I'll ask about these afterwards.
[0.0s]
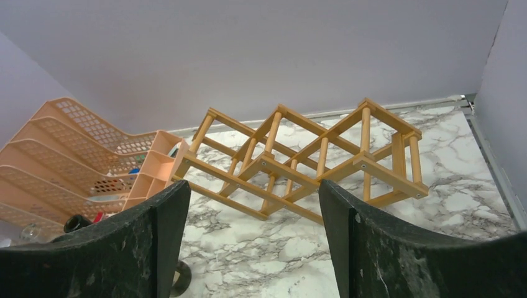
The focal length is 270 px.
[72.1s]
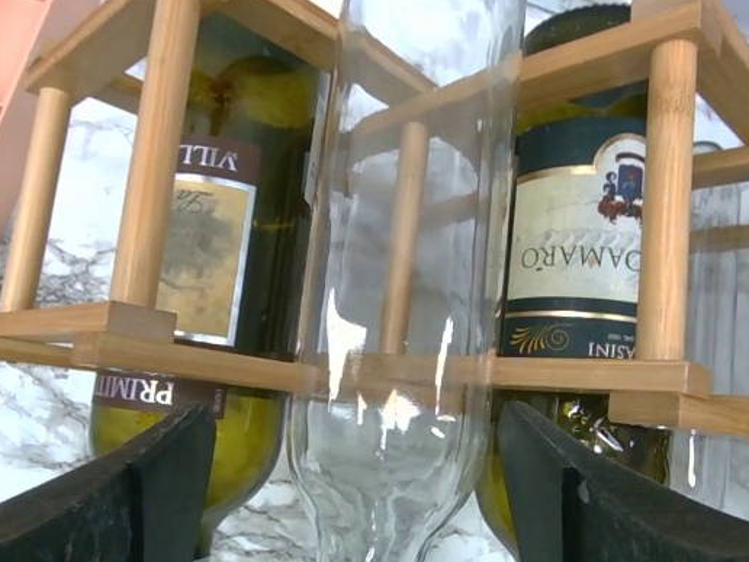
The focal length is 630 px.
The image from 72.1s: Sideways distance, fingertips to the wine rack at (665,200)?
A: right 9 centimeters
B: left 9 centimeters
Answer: A
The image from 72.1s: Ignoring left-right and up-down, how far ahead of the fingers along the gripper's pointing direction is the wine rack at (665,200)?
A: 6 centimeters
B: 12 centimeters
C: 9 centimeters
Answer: A
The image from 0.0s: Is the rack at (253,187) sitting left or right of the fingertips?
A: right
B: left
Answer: B
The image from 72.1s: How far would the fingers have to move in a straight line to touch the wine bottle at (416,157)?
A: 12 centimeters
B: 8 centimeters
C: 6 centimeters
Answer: B
